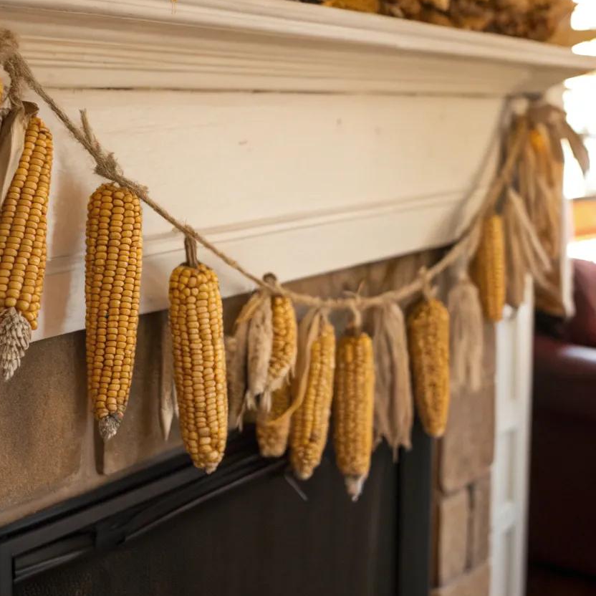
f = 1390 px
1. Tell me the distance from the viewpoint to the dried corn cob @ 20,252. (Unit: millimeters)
roughly 993 millimetres
